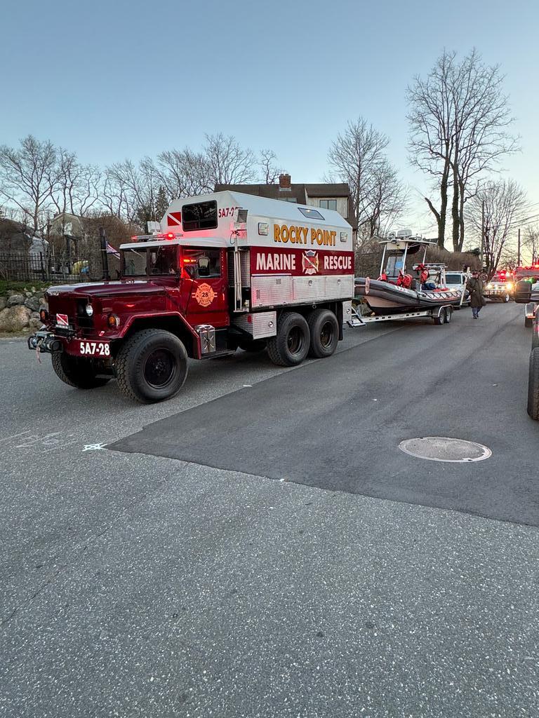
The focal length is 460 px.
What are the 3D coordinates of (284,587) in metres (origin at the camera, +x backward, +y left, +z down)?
(-2.67, -0.09, 1.34)

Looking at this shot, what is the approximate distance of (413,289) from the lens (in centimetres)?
1620

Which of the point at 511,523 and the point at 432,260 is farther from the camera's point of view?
the point at 432,260

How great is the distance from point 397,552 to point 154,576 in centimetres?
156

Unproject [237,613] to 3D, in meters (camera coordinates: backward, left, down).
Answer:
(-2.48, 0.17, 1.38)

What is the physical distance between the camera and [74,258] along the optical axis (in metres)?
18.4

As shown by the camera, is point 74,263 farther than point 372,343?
Yes

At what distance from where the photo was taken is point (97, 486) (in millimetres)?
3986

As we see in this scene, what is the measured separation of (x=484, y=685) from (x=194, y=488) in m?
2.52

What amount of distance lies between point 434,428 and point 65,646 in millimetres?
4309

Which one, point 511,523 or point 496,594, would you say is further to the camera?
point 511,523

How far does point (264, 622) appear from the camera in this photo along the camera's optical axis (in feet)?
7.89

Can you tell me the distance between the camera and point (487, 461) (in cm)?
440

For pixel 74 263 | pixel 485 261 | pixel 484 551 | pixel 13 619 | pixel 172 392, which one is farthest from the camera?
pixel 485 261

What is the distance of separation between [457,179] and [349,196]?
35.5 feet

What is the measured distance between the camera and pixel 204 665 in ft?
7.04

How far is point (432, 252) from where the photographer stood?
3334 cm

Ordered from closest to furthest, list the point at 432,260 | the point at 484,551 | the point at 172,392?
the point at 484,551 → the point at 172,392 → the point at 432,260

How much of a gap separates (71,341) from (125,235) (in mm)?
25583

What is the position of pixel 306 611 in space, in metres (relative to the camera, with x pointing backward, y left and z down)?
(-2.48, -0.20, 1.37)

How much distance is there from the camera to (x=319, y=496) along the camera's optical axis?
3762 millimetres

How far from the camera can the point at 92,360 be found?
6895 millimetres

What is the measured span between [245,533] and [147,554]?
0.68 meters
